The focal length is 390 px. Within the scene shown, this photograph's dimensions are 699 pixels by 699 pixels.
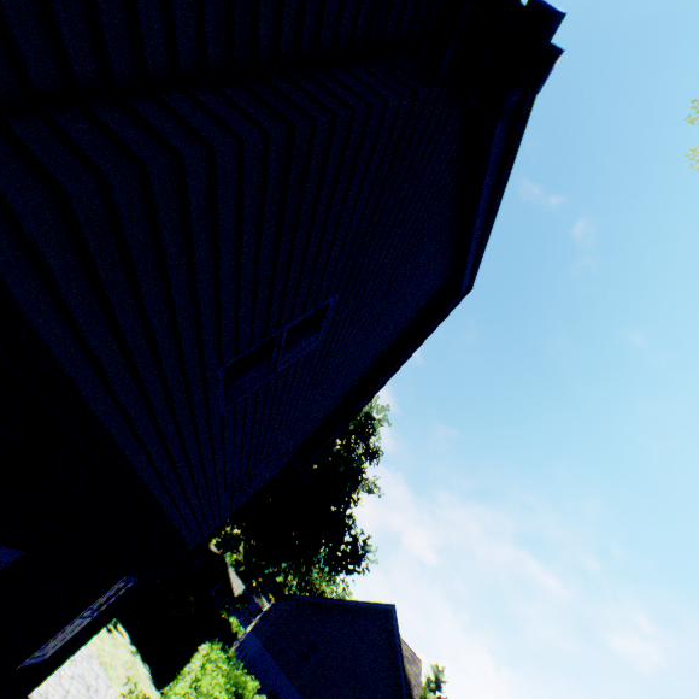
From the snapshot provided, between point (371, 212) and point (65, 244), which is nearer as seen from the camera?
point (65, 244)

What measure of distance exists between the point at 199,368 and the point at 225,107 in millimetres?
1978

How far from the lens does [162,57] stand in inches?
72.5

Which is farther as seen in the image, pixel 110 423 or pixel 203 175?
pixel 110 423

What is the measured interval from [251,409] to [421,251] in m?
3.25

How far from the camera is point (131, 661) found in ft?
47.5

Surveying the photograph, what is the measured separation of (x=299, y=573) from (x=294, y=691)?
2600 cm

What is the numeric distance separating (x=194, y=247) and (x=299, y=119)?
0.92 metres

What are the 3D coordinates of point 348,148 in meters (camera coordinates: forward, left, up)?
(2.54, 0.00, 1.35)

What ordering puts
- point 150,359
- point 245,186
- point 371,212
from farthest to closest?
point 371,212
point 150,359
point 245,186

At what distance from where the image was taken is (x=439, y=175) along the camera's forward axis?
4.03m

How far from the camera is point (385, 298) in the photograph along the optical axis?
599cm

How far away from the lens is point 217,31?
194 centimetres

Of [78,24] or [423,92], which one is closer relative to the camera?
[78,24]

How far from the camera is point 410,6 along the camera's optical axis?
2.77 m

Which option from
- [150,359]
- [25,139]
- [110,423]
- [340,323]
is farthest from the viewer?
[340,323]

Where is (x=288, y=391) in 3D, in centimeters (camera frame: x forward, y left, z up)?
(574, 90, -61)

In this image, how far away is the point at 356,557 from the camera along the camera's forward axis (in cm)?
4012

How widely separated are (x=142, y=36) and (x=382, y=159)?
1.73 meters

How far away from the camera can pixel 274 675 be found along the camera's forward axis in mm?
24868

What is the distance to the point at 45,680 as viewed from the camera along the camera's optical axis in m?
7.81

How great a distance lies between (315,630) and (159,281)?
31157mm

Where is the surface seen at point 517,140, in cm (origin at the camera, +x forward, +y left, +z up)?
(343, -152, 189)
